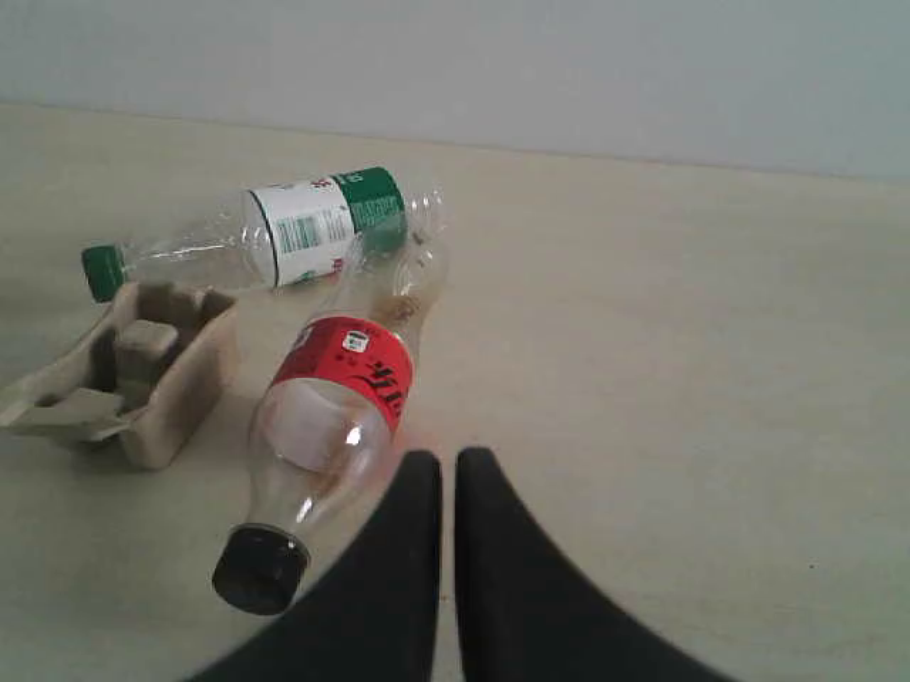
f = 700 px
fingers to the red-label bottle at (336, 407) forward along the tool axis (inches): 6.3
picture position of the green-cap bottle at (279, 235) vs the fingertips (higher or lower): higher
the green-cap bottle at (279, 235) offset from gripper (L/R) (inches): 4.0 left
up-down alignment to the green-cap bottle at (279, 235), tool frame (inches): 1.2 down
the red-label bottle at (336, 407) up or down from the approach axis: down
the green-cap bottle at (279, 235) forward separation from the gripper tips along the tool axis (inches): 12.3
